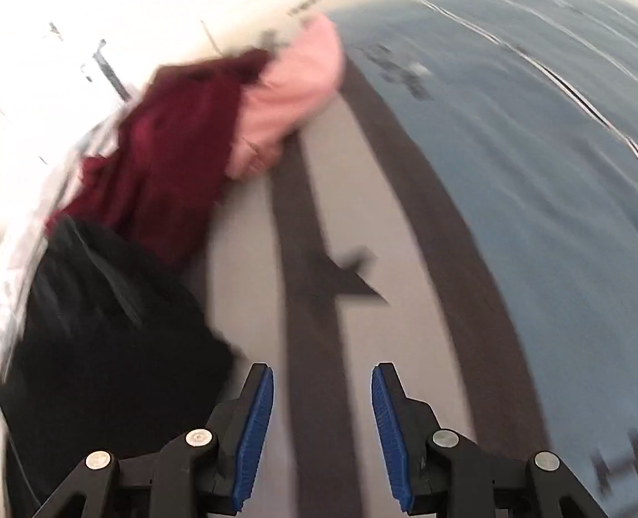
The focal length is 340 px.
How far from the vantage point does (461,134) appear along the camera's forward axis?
29.2 centimetres

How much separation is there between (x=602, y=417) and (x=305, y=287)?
0.21 m

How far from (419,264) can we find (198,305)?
0.555 ft

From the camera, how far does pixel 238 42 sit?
1212 millimetres

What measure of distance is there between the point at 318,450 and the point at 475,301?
12.8 centimetres

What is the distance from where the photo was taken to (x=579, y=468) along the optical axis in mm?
114

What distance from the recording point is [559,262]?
188mm

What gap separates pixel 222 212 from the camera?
32.3 centimetres

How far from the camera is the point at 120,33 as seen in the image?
1036 millimetres

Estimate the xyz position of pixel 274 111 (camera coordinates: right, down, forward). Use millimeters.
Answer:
(-49, -164, 355)

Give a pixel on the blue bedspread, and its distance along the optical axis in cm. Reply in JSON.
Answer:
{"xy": [572, 186], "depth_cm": 22.2}

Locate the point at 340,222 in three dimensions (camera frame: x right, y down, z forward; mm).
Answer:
(17, -28, 267)

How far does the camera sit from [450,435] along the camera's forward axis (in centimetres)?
7.5

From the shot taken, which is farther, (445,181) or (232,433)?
(445,181)

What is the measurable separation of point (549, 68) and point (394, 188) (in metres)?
0.32

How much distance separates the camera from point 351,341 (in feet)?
0.67

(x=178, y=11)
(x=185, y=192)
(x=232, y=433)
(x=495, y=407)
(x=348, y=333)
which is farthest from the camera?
(x=178, y=11)

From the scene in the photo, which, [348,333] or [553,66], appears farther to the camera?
[553,66]
